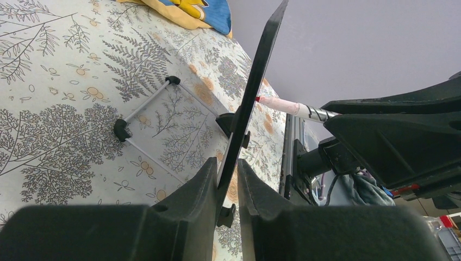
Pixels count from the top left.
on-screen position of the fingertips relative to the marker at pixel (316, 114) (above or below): Below
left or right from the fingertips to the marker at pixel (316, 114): Right
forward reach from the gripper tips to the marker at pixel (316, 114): 1.4 inches
